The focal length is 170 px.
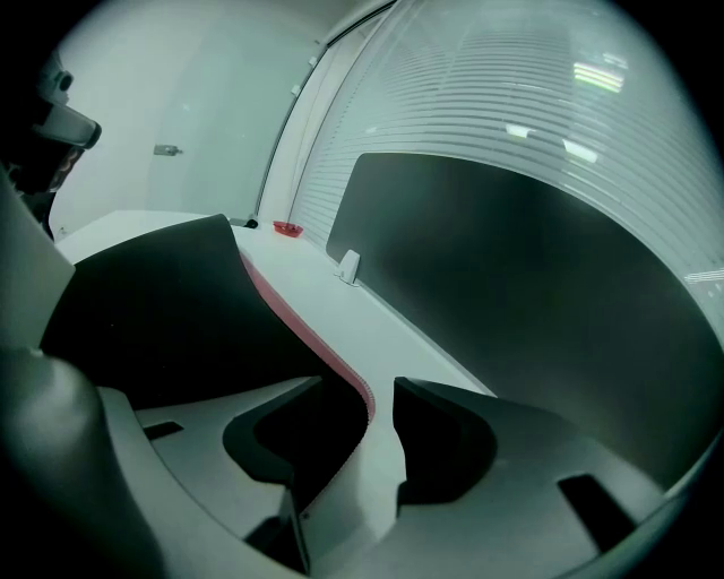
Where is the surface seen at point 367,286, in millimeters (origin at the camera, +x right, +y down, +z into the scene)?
(15, -12, 312)

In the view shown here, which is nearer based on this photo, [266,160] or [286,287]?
[286,287]

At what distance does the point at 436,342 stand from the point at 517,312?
0.111 m

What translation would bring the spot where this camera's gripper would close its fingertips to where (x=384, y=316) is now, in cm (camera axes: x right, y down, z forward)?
(4.6, -1.8, 15.0)

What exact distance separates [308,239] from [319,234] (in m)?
0.056

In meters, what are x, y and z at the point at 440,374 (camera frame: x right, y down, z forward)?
(0.098, 0.098, 0.181)

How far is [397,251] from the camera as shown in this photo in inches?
10.23

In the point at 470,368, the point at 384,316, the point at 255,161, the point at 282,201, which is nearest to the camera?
the point at 470,368

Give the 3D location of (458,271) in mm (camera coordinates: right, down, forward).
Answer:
(126, -27, 197)

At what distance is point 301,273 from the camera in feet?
0.939

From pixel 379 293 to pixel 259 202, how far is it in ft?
5.227

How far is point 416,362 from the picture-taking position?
188mm

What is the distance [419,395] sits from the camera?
2.80 inches

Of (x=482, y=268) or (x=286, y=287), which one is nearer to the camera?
(x=482, y=268)

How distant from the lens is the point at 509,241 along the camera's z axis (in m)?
0.151

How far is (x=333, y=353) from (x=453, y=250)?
0.620 ft

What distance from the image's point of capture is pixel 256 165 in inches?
43.47

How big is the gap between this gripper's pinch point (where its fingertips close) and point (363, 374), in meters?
0.048

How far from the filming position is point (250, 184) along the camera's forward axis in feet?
3.834

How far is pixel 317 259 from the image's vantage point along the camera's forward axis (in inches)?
14.82

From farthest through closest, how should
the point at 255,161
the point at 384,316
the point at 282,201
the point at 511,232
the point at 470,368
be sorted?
the point at 282,201 > the point at 255,161 > the point at 384,316 > the point at 470,368 > the point at 511,232

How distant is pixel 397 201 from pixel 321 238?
11.14 inches

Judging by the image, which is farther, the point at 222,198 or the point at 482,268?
the point at 222,198

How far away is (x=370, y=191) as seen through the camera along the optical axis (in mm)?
293

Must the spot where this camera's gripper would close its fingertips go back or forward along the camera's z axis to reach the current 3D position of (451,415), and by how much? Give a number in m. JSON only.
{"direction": "back", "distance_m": 0.054}

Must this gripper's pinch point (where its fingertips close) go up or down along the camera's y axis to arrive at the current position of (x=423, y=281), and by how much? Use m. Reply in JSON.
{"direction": "up", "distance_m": 0.070}

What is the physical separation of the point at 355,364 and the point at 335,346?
0.028m
